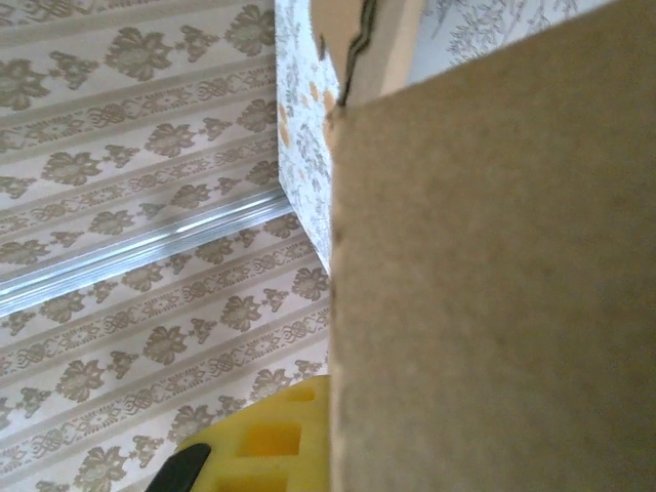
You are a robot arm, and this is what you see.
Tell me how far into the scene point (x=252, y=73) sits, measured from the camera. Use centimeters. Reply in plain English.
It's about 54.0 centimetres away.

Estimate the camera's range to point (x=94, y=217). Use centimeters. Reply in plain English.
63.2 centimetres or so.

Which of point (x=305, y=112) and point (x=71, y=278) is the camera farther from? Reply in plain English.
Point (x=71, y=278) is further.

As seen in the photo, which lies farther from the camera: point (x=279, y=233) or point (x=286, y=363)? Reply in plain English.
Point (x=279, y=233) is further away.

